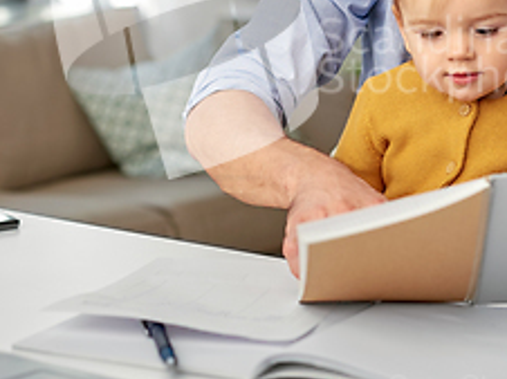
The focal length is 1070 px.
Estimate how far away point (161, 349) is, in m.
0.737
